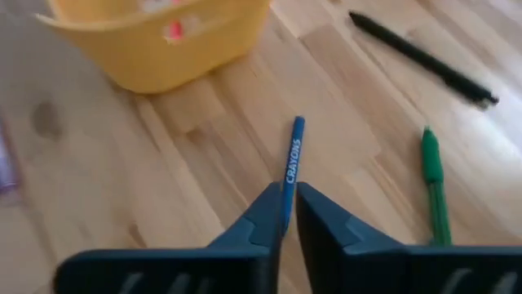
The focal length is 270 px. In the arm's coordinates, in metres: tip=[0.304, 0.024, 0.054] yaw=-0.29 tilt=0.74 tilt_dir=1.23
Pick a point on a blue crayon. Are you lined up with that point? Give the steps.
Blue crayon: pixel (291, 167)
Going straight down, the gripper lands at: (276, 215)
Error right in the picture: about 0.010 m
Error up in the picture: about 0.032 m
Picture right, in the arm's axes = (cos(yaw), sin(yaw)) = (cos(-0.29), sin(-0.29)) = (0.958, -0.286)
Picture up, in the arm's axes = (-sin(yaw), cos(yaw)) = (0.286, 0.958)
Move = error right * picture right + error up * picture up = 0.010 * (0.958, -0.286) + 0.032 * (0.286, 0.958) = (0.019, 0.028) m
New position = tip + move = (0.304, 0.024) + (0.019, 0.028) = (0.323, 0.052) m
Length of the move = sqrt(0.019^2 + 0.028^2) = 0.034 m
Lined up (within 0.02 m)? 0.034 >= 0.02, so no
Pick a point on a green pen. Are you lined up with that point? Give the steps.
Green pen: pixel (433, 184)
Going straight down, the gripper lands at: (276, 215)
Error right in the picture: about 0.112 m
Error up in the picture: about 0.023 m
Picture right, in the arm's axes = (cos(yaw), sin(yaw)) = (cos(-0.29), sin(-0.29)) = (0.958, -0.286)
Picture up, in the arm's axes = (-sin(yaw), cos(yaw)) = (0.286, 0.958)
Move = error right * picture right + error up * picture up = 0.112 * (0.958, -0.286) + 0.023 * (0.286, 0.958) = (0.114, -0.010) m
New position = tip + move = (0.304, 0.024) + (0.114, -0.010) = (0.418, 0.014) m
Length of the move = sqrt(0.114^2 + (-0.010)^2) = 0.114 m
Lined up (within 0.02 m)? 0.114 >= 0.02, so no
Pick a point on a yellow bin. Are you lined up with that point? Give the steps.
Yellow bin: pixel (163, 56)
Going straight down, the gripper lands at: (276, 215)
Error right in the picture: about -0.072 m
Error up in the picture: about 0.086 m
Picture right, in the arm's axes = (cos(yaw), sin(yaw)) = (cos(-0.29), sin(-0.29)) = (0.958, -0.286)
Picture up, in the arm's axes = (-sin(yaw), cos(yaw)) = (0.286, 0.958)
Move = error right * picture right + error up * picture up = -0.072 * (0.958, -0.286) + 0.086 * (0.286, 0.958) = (-0.044, 0.103) m
New position = tip + move = (0.304, 0.024) + (-0.044, 0.103) = (0.260, 0.127) m
Length of the move = sqrt((-0.044)^2 + 0.103^2) = 0.112 m
Lined up (within 0.02 m)? 0.112 >= 0.02, so no
